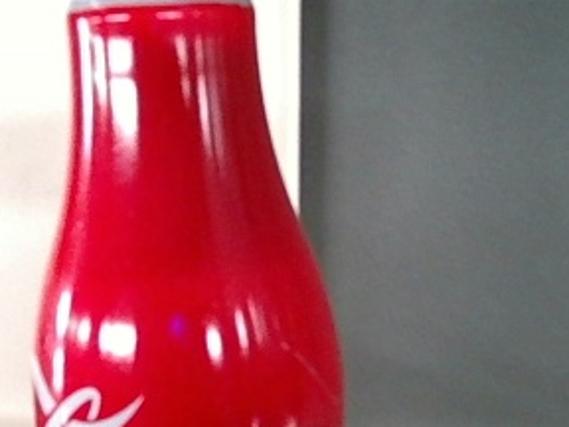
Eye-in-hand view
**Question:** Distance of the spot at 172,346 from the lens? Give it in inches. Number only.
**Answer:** 4.1

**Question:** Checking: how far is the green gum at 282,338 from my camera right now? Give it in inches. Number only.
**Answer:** not found

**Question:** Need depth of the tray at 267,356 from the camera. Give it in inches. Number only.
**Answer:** not in view

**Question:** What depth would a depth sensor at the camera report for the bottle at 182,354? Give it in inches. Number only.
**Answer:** 4.1

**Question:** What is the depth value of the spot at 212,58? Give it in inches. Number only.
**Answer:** 4.1

